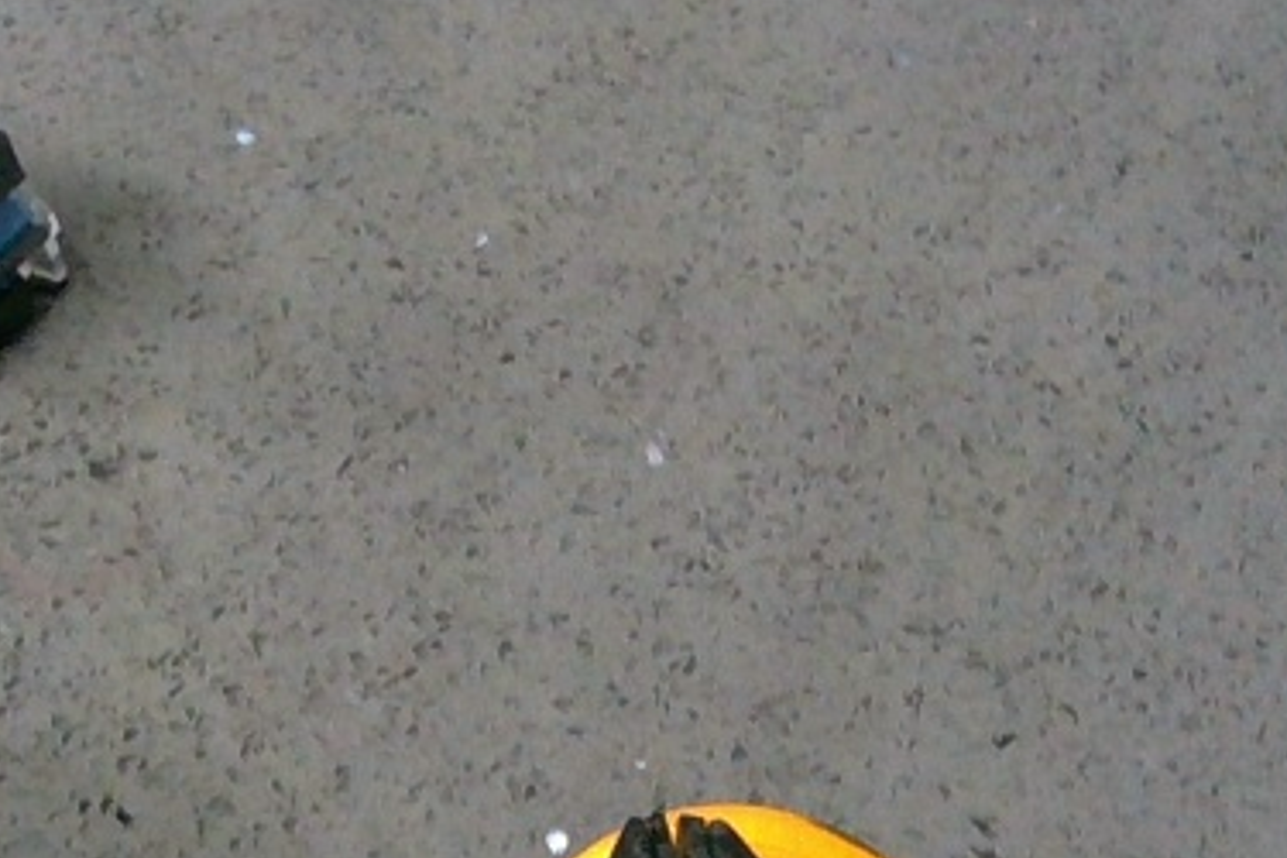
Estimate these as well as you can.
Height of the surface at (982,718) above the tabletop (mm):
0
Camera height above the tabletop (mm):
176
